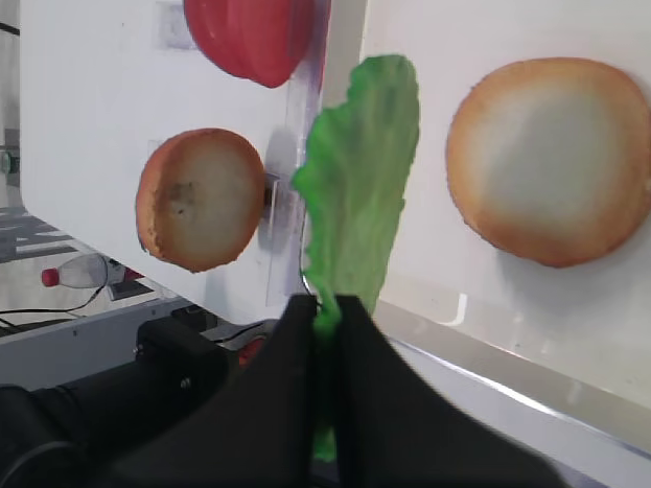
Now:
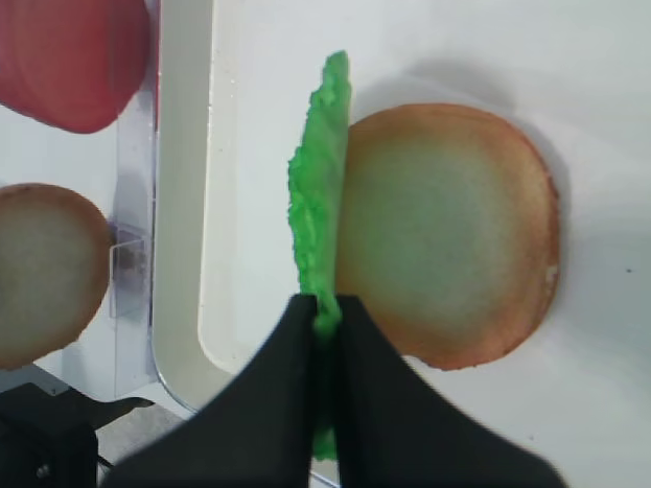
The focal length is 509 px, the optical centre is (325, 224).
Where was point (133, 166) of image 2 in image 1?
[287, 123]
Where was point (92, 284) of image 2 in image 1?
[249, 216]
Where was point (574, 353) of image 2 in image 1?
out of view
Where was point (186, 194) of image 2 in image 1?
hidden
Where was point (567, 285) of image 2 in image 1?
out of view
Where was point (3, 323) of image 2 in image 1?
[193, 233]
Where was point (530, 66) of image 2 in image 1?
[637, 28]
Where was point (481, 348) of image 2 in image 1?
[587, 247]
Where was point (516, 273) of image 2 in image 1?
[621, 184]
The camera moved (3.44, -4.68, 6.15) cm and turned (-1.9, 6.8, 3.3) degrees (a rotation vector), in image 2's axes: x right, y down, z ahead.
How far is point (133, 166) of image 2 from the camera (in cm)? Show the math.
In image 1: (287, 123)
Lens distortion: small
With the camera's turn undone = (287, 123) rotated by (1.9, -6.8, -3.3) degrees = (219, 108)
Disparity in x = 219 - 133 = 86 px
Pixels from centre = 219 - 325 = -106 px
Depth = (focal length × move right - pixels from centre × move ahead) / disparity = (509 × 3.44 - (-106) × 6.15) / 86 = (1750.96 - (-651.9)) / 86 = 2402.86 / 86 = 27.9 cm
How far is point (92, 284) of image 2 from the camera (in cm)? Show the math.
In image 1: (249, 216)
Lens distortion: small
With the camera's turn undone = (249, 216) rotated by (1.9, -6.8, -3.3) degrees = (185, 205)
Disparity in x = 185 - 92 = 93 px
Pixels from centre = 185 - 325 = -140 px
Depth = (focal length × move right - pixels from centre × move ahead) / disparity = (509 × 3.44 - (-140) × 6.15) / 93 = (1750.96 - (-861)) / 93 = 2611.96 / 93 = 28.1 cm
